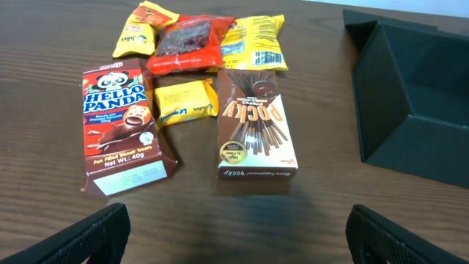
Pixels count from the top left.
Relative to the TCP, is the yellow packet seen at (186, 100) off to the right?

nope

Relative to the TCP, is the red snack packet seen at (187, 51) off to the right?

nope

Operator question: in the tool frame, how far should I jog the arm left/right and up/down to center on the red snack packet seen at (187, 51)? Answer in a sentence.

To line the gripper up with the red snack packet seen at (187, 51) in its own frame, it should move 6.3 centimetres to the left and 3.0 centimetres up.

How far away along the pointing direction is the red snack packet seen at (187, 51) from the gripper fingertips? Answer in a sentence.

The fingertips would draw level with the red snack packet seen at (187, 51) after a forward move of 25.2 centimetres.

